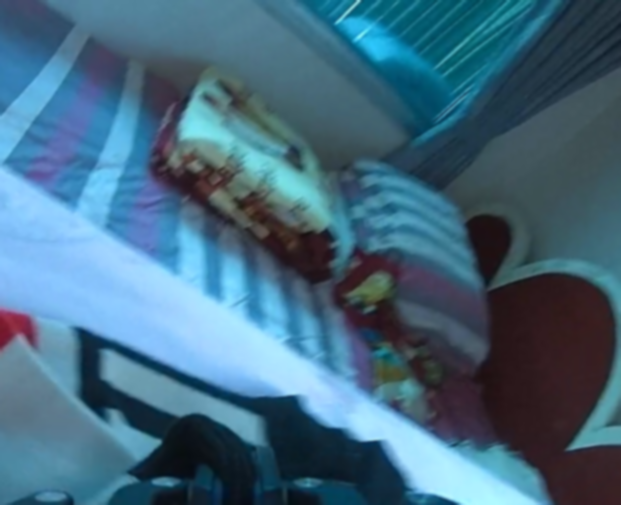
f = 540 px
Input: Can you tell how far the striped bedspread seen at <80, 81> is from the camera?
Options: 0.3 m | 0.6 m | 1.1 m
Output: 1.1 m
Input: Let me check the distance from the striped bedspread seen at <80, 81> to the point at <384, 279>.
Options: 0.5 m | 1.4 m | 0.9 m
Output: 0.9 m
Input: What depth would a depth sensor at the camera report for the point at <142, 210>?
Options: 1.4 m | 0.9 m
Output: 0.9 m
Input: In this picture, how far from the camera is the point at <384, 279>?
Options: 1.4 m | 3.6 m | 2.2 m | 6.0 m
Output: 1.4 m
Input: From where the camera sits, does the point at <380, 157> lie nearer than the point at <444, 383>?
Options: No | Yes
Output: No
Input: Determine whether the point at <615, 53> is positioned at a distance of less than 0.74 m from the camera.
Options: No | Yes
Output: No
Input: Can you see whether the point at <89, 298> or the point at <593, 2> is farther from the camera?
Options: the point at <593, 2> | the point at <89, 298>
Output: the point at <593, 2>
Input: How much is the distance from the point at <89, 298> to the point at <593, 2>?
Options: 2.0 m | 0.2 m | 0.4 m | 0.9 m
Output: 2.0 m
